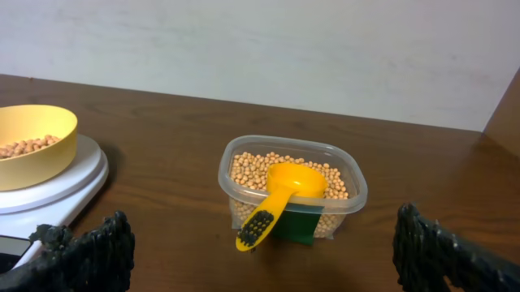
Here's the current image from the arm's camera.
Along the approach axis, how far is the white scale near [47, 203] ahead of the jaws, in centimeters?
Around 14.9 centimeters to go.

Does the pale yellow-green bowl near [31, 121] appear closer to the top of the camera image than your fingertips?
Yes.

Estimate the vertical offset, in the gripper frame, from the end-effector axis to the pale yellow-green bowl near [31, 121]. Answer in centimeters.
Move 3.7 centimeters down.

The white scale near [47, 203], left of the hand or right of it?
Confirmed: left.

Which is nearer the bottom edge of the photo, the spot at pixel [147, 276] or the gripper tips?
The spot at pixel [147, 276] is nearer the bottom of the photo than the gripper tips.

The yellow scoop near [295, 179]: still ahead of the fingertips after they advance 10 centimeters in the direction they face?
Yes.

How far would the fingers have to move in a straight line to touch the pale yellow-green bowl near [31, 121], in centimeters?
Estimated at 36.7 centimeters.

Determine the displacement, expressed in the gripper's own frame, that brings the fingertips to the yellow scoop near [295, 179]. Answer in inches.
The gripper should go 1.7 inches to the right, 3.8 inches down and 7.7 inches forward.

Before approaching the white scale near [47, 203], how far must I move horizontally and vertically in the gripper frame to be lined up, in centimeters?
To line the gripper up with the white scale near [47, 203] in its own frame, it should move 22.1 centimeters to the left and 9.8 centimeters down.

